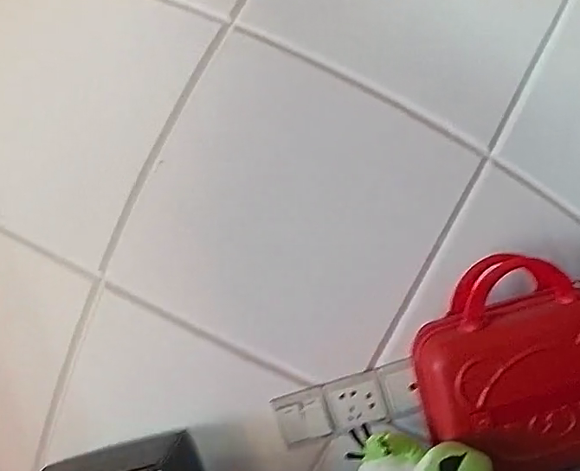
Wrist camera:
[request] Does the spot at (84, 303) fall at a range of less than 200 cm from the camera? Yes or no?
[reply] yes
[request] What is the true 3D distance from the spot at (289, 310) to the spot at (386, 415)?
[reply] 21.3 cm
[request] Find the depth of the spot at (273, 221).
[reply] 76.2 cm
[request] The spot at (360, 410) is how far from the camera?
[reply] 75.1 cm
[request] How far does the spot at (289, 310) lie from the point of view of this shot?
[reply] 76.5 cm
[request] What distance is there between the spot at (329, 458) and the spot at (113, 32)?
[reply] 75.0 cm
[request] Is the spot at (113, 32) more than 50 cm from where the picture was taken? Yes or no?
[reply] yes
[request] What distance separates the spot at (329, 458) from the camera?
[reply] 76.9 cm
